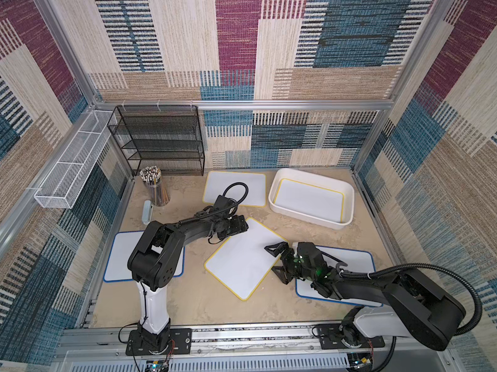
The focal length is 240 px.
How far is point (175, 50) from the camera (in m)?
0.810
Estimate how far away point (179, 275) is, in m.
0.891
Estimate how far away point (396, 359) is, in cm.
71.7
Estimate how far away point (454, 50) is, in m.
0.703
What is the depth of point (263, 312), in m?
0.805
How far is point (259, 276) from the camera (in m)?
0.881
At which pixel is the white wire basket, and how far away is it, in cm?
(60, 188), 71.5 cm
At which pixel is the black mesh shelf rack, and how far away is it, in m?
(167, 137), 1.115 m
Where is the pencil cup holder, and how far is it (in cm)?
(151, 175), 95.9 cm
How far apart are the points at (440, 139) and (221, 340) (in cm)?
95.6
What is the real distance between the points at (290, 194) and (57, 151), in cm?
91.4
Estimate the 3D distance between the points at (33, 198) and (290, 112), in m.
0.955
